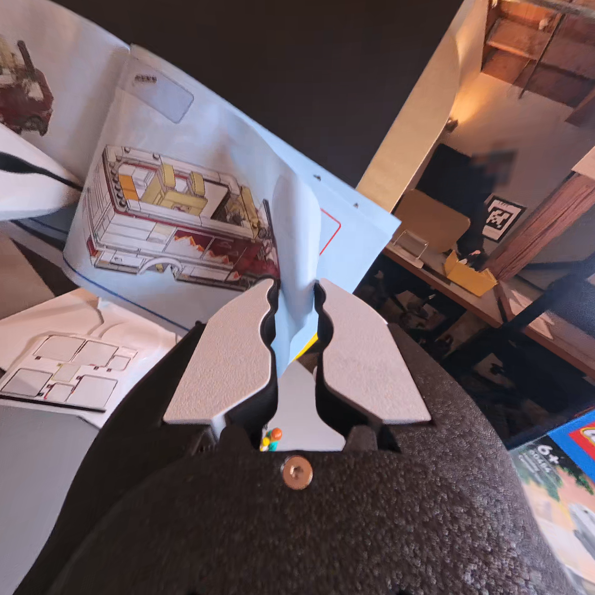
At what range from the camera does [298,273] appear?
0.120 m

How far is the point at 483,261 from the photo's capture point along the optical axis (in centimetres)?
149.0

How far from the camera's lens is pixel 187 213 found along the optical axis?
5.45 inches

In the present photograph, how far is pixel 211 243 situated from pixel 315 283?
66 mm

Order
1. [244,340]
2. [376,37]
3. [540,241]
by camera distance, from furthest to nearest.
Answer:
[540,241]
[376,37]
[244,340]

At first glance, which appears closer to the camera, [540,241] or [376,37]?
[376,37]

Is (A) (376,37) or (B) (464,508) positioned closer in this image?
(B) (464,508)

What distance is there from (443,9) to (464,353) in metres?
1.690

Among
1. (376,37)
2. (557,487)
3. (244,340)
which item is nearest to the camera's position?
(244,340)

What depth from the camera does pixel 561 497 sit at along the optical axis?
209 millimetres

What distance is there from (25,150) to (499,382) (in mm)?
2197

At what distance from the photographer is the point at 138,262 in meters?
0.143

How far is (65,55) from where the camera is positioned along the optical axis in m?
0.151

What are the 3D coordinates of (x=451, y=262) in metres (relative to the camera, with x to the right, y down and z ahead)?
(0.859, -0.195, 1.394)

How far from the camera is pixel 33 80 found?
0.154 m

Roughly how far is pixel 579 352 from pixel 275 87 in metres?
1.631

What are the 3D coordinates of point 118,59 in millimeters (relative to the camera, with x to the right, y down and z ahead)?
(-102, -135, 142)

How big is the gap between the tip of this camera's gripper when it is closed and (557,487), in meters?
0.286

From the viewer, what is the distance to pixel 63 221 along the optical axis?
0.530 feet

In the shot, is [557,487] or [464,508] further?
[557,487]

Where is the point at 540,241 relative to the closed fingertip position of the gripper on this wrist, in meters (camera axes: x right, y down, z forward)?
(1.715, -0.389, 1.618)

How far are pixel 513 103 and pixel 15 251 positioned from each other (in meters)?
6.694

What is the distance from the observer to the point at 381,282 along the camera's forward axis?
2.144 metres

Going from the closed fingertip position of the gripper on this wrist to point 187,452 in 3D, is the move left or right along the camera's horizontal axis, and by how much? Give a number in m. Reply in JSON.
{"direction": "left", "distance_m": 0.024}

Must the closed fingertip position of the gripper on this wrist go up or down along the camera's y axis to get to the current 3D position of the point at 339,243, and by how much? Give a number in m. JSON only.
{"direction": "up", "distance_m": 0.022}

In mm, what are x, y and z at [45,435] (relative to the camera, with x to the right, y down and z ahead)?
(-219, 120, 217)

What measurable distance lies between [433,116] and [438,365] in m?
0.132
